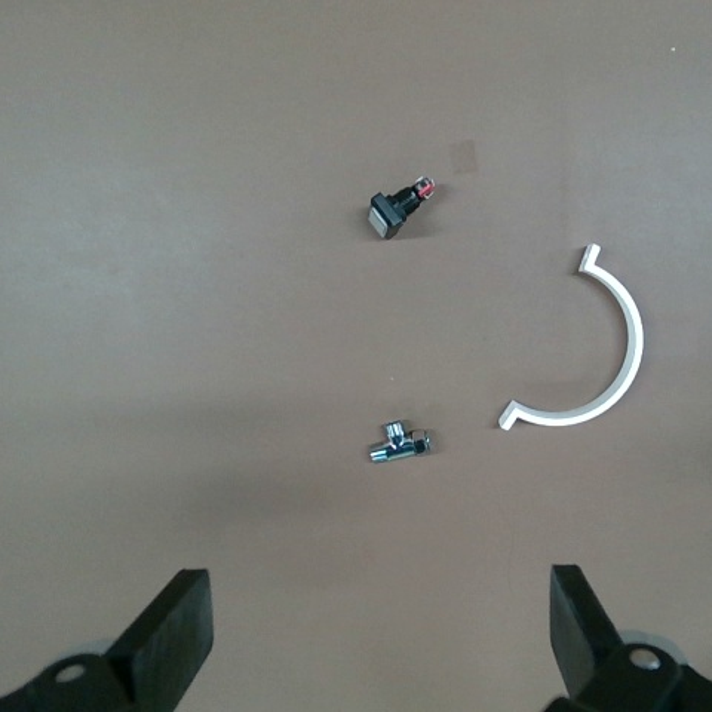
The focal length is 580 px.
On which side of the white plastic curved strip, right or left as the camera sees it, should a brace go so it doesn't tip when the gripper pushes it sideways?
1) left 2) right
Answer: 2)
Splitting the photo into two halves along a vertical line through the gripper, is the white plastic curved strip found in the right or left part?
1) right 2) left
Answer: 1)
